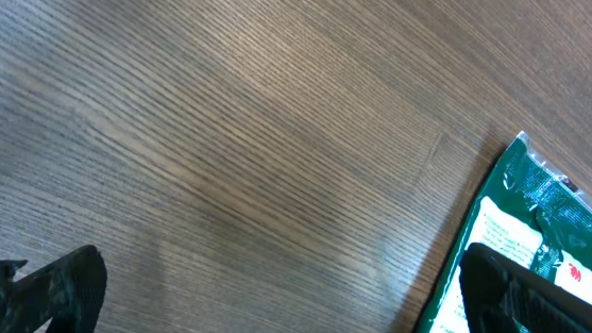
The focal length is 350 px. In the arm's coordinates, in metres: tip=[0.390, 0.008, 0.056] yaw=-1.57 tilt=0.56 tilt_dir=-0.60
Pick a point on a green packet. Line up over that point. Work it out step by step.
Green packet: at (535, 217)
Spot straight below the gripper: (232, 214)
Gap right in the picture: about 0.197 m
Gap up in the picture: about -0.013 m
Picture right, in the arm's axes = (cos(yaw), sin(yaw)) = (cos(-1.57), sin(-1.57)) = (0.001, -1.000)
Picture up, in the arm's axes = (-sin(yaw), cos(yaw)) = (1.000, 0.001)
Move = gap right * picture right + gap up * picture up = 0.197 * (0.001, -1.000) + (-0.013) * (1.000, 0.001) = (-0.013, -0.197) m
Target = tip + move = (0.390, 0.008) + (-0.013, -0.197) = (0.377, -0.189) m
Length of the move = sqrt((-0.013)^2 + (-0.197)^2) = 0.197 m
Lined up already (within 0.02 m)? 0.197 >= 0.02, so no
